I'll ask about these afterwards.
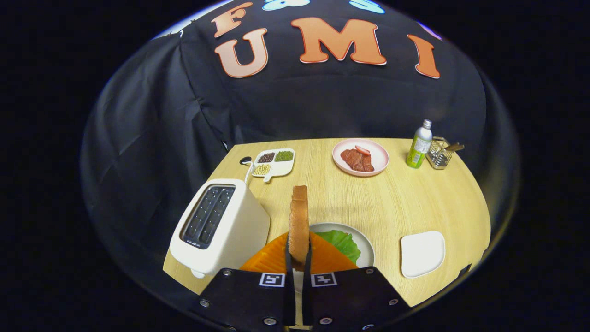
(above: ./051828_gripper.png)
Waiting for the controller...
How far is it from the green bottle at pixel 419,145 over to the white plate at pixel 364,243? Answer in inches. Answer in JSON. {"answer_in": 15.2}
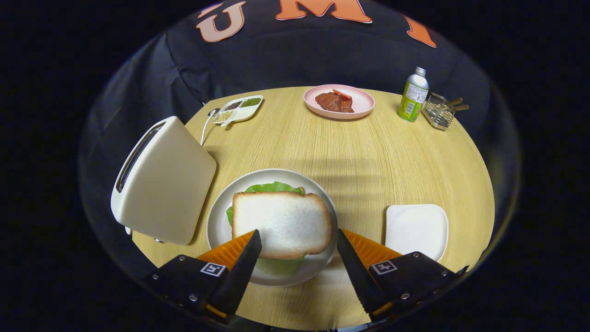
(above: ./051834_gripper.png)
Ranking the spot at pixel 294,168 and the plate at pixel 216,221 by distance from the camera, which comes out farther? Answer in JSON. {"answer": "spot at pixel 294,168"}
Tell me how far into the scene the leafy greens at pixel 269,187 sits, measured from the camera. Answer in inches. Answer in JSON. {"answer_in": 9.5}
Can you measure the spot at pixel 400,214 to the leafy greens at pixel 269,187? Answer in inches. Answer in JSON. {"answer_in": 8.9}
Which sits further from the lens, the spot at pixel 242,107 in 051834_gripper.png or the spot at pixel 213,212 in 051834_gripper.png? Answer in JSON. {"answer": "spot at pixel 242,107 in 051834_gripper.png"}
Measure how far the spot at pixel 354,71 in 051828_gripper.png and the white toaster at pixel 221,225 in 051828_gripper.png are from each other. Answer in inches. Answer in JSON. {"answer_in": 29.0}
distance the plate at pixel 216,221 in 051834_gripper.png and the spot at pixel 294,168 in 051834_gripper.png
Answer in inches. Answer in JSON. {"answer_in": 7.0}
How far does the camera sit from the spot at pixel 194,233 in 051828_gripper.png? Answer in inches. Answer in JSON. {"answer_in": 7.5}
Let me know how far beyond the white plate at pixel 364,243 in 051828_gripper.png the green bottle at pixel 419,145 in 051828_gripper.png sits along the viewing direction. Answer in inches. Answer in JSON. {"answer_in": 3.9}
